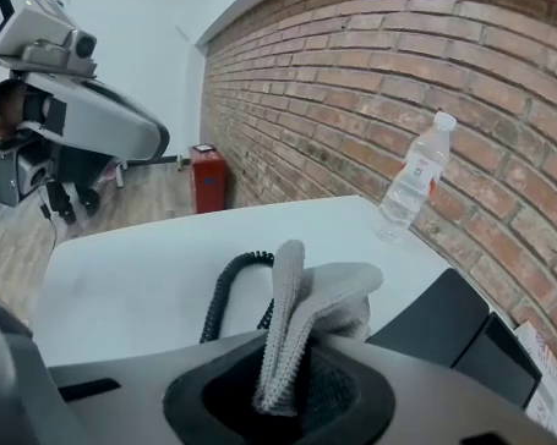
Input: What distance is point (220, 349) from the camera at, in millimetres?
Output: 68 mm
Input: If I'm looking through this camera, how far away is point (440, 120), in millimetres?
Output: 199 mm
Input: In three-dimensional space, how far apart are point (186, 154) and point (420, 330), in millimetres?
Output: 2670 mm
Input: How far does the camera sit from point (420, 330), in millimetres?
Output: 83 mm
